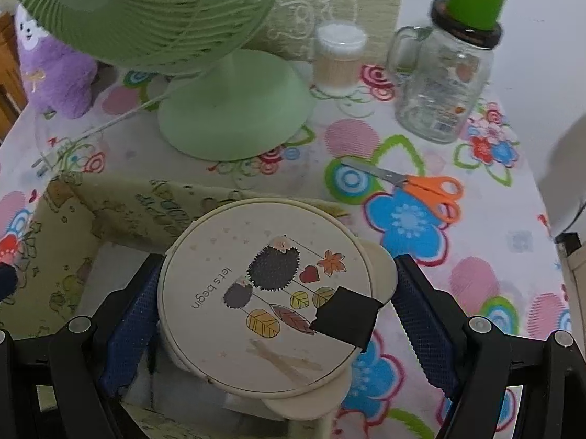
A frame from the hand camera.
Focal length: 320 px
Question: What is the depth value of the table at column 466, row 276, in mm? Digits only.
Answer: 236

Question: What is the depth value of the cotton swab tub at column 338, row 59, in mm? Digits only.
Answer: 323

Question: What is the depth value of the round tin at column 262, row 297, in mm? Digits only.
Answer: 98

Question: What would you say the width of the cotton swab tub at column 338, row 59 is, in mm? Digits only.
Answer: 53

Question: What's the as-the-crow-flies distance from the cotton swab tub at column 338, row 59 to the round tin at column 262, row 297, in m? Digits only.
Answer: 0.284

